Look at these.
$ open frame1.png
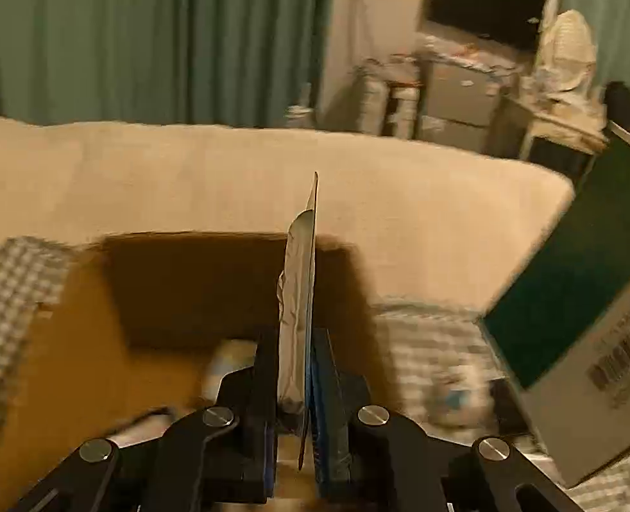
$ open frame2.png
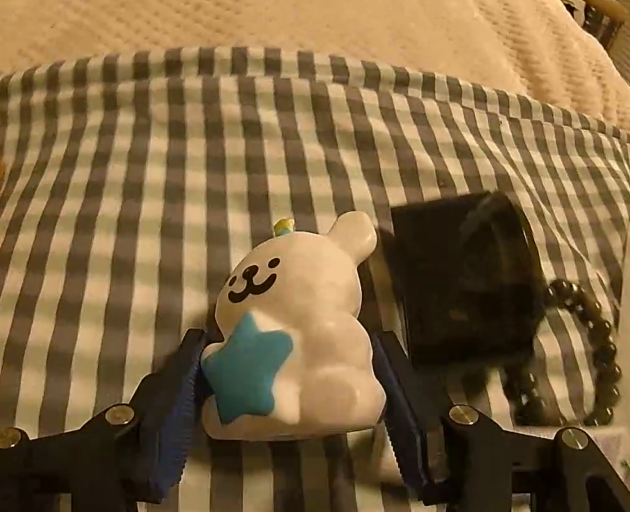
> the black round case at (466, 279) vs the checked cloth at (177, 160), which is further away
My answer is the checked cloth.
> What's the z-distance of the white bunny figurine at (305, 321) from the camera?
The white bunny figurine at (305, 321) sits about 9 centimeters away.
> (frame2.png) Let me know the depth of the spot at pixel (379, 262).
I'd estimate 16 centimeters.
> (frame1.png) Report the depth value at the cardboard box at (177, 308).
Approximately 34 centimeters.
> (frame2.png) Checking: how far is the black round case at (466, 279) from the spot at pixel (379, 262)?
Estimated: 4 centimeters.
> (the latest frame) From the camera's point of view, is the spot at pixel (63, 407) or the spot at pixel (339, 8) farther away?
The spot at pixel (339, 8), it's more distant.
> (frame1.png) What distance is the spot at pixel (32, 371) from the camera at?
I'd say 18 centimeters.
